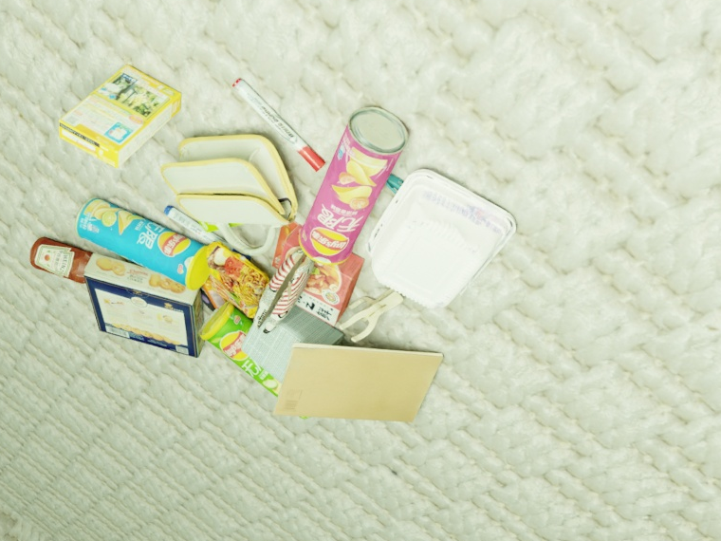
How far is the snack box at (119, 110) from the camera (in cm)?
108.1
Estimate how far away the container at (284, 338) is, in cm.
125.9
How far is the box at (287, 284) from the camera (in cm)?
114.6
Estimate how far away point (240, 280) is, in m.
1.243
